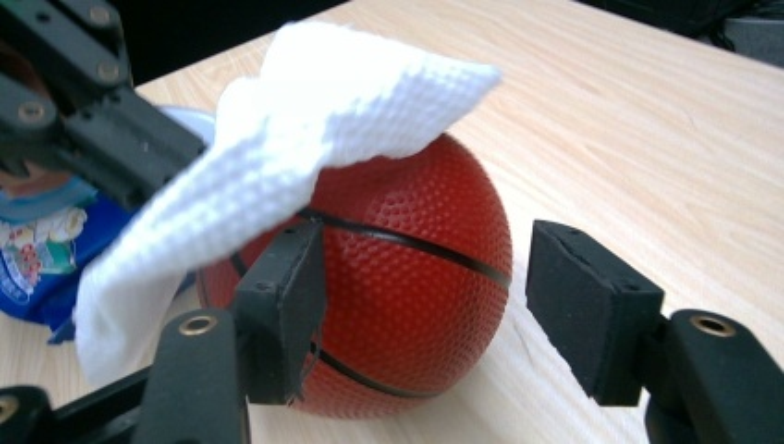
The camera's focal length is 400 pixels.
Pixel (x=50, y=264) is 0.070 meters above the tabletop.
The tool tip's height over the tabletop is 0.109 meters.
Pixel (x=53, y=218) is 0.076 meters above the tabletop.
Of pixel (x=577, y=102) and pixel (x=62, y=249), pixel (x=577, y=102) is lower.
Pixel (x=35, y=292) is 0.065 meters above the tabletop.
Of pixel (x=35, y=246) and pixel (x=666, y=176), pixel (x=666, y=176) is lower.
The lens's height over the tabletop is 0.199 meters.
